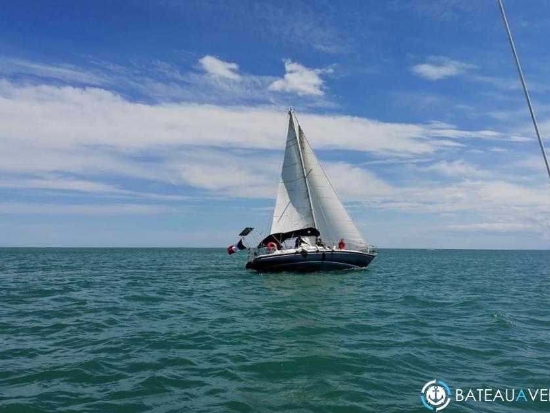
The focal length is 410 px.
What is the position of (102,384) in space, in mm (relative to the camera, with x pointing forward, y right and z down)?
(9001, -3765, 3877)

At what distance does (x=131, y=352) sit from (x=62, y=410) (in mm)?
3754

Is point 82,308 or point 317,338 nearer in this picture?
point 317,338

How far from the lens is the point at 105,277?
3695 centimetres

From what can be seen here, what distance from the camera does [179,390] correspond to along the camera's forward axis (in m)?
8.64

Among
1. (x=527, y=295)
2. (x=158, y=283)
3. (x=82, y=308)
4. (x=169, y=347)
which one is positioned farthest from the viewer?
(x=158, y=283)

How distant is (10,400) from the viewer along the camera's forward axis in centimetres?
814

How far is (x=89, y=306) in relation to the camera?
775 inches

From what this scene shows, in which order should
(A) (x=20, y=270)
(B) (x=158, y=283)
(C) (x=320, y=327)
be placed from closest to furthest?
(C) (x=320, y=327) < (B) (x=158, y=283) < (A) (x=20, y=270)

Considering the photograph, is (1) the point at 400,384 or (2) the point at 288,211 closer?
(1) the point at 400,384

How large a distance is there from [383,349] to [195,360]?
5295mm

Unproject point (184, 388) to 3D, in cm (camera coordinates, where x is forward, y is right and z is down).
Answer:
(874, -192, 389)

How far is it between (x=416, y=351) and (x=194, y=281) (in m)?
24.1

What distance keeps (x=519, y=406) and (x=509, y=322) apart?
28.5 feet

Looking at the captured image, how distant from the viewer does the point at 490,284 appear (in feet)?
103

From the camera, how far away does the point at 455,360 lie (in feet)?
35.2

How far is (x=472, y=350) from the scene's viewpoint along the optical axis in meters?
11.6

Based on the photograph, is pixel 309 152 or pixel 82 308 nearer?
pixel 82 308

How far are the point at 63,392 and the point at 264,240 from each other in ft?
93.5

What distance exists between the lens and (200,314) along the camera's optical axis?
17519 millimetres

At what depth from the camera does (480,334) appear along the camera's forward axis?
13692 mm

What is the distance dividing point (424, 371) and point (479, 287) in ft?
71.9

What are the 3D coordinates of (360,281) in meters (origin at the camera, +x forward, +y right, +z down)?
(30.57, 6.49, 5.69)
